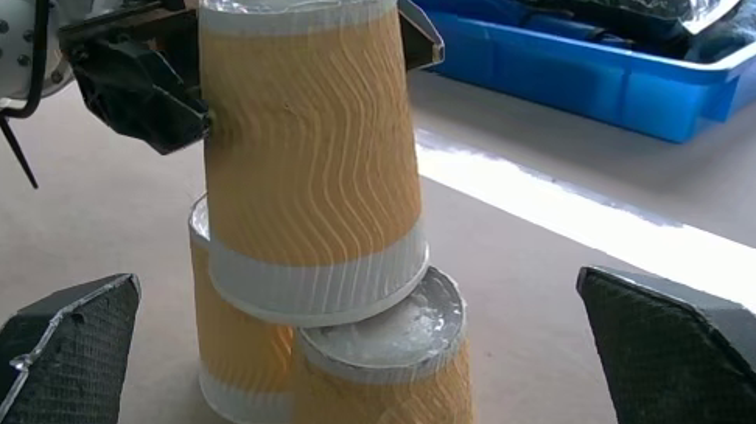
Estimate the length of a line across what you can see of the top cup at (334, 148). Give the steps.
Real size ~ 5.9 cm
Edges: (206, 160), (412, 142)
Size in pixels = sqrt((412 - 206)**2 + (160 - 142)**2) = 207 px
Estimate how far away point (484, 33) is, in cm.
52.1
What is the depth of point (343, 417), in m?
0.181
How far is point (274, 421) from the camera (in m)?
0.254
